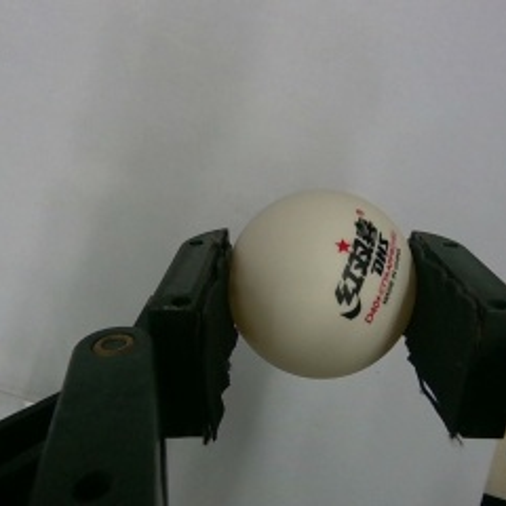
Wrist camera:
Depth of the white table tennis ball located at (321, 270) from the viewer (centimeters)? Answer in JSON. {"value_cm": 8.4}
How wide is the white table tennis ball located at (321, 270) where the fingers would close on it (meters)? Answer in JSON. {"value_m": 0.037}
